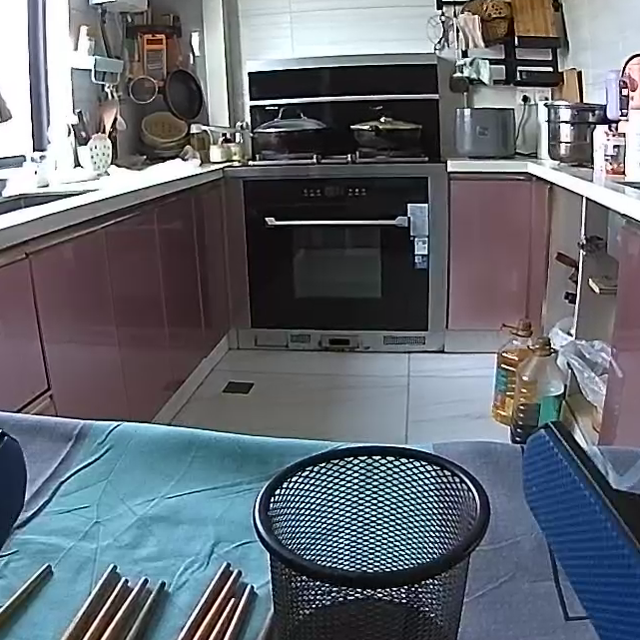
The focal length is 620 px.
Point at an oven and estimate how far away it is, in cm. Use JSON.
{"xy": [341, 243], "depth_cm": 239.6}
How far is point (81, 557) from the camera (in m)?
0.31
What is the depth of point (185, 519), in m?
0.34
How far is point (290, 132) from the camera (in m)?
2.52
